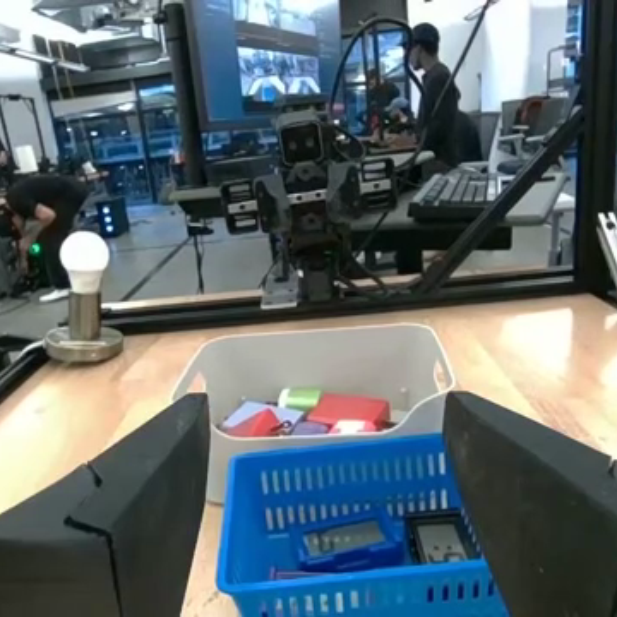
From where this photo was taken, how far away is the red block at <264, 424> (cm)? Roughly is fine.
It's 41 centimeters away.
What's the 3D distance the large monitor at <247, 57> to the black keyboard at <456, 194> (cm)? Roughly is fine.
That's roughly 56 centimeters.
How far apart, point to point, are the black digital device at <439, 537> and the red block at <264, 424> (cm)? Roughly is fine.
Just about 15 centimeters.
